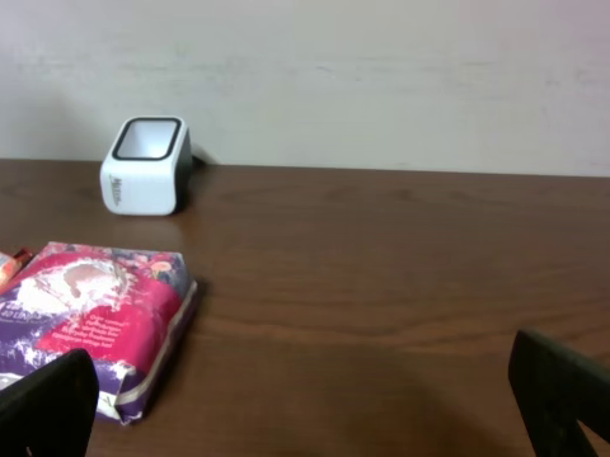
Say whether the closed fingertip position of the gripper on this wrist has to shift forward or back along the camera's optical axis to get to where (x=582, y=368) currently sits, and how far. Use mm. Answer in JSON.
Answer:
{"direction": "back", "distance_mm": 21}

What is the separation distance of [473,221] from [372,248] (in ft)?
0.450

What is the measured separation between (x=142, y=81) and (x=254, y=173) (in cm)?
20.1

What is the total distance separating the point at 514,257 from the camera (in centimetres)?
42.5

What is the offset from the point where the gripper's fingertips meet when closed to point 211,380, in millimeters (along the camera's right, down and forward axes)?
(-63, 73, 195)

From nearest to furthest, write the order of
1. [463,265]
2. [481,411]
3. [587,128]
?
[481,411]
[463,265]
[587,128]

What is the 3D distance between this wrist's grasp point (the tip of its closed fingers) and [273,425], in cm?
19.1

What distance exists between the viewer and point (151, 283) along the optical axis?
294 mm

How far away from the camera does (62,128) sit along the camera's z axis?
61.0 centimetres

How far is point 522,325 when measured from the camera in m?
0.341

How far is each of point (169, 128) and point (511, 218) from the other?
429 mm

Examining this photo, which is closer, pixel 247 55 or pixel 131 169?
pixel 131 169

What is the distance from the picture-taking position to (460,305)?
361 mm

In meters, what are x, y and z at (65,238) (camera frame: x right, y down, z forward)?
(-0.264, 0.011, 0.444)

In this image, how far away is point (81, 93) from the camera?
0.580 m

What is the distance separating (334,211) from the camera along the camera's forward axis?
0.502m

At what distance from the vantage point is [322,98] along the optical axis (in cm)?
56.3

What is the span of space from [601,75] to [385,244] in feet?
1.209

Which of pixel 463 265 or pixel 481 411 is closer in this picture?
pixel 481 411

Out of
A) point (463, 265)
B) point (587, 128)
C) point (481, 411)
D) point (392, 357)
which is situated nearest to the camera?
point (481, 411)

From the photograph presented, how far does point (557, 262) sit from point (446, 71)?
0.274m

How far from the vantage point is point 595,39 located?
508 millimetres

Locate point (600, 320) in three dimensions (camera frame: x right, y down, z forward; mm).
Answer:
(245, 76, 347)

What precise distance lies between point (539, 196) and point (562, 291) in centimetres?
20.4

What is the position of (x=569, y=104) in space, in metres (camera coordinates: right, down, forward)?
(0.348, -0.163, 0.549)

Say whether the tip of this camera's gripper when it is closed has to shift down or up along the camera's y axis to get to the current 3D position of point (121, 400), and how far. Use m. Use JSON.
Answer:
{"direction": "down", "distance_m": 0.067}

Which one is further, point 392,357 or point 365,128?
point 365,128
